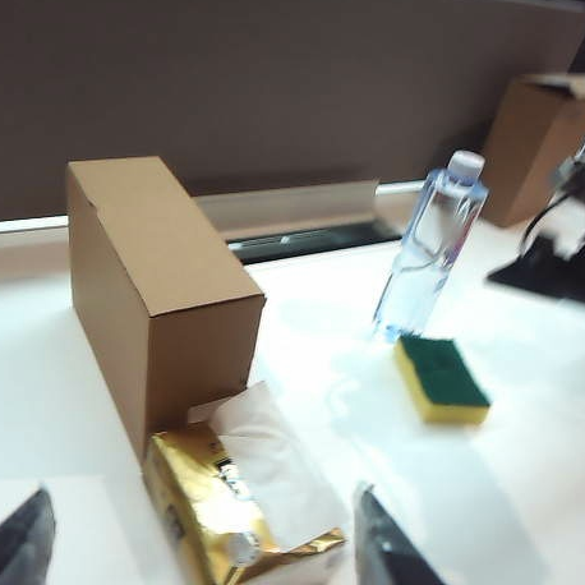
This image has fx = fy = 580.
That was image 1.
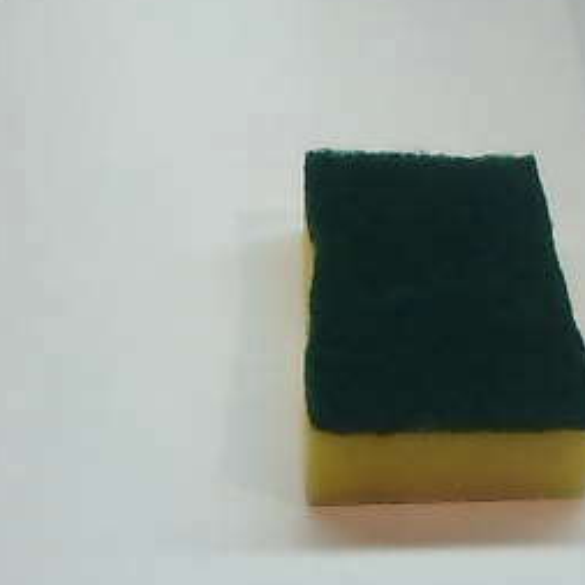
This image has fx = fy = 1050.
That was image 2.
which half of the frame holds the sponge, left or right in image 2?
Right

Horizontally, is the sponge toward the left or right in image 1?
Right

